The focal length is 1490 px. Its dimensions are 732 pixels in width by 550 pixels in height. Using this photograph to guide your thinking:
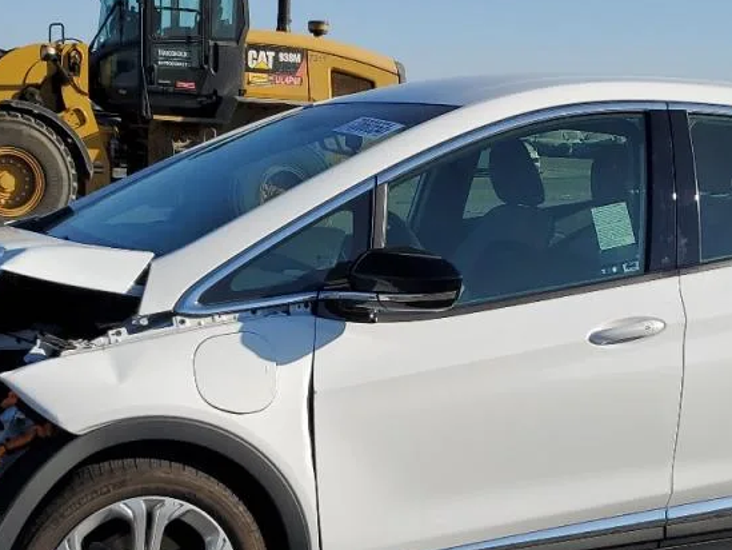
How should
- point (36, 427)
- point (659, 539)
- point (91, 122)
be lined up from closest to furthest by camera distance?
point (36, 427)
point (659, 539)
point (91, 122)

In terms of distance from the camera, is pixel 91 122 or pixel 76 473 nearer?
pixel 76 473

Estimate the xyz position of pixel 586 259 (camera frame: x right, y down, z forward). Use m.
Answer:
(0.67, -0.05, 4.57)

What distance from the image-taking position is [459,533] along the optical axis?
4.31 metres

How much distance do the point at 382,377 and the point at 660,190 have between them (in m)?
1.18

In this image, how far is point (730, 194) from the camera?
4816mm

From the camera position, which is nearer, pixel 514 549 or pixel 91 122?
pixel 514 549

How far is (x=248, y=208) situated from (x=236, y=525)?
37.3 inches

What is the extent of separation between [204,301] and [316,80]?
49.1 feet

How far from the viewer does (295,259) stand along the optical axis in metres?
4.26

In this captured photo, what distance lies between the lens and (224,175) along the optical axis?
4889 mm

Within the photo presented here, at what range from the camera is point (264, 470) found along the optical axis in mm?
4058

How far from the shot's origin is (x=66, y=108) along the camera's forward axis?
57.0 ft

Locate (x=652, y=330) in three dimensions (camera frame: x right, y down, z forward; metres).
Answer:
(0.87, 0.17, 4.52)

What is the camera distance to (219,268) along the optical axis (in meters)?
4.18

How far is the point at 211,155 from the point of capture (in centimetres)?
525

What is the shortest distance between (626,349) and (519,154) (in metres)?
0.70

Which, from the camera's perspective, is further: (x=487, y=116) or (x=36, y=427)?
(x=487, y=116)

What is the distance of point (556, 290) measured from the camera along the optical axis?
4465 millimetres

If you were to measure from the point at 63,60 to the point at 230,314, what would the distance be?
13905mm

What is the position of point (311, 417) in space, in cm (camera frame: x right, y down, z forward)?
(-15, 39, 411)

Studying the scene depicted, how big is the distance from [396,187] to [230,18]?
44.7 ft

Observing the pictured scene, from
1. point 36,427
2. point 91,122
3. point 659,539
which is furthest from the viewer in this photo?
point 91,122
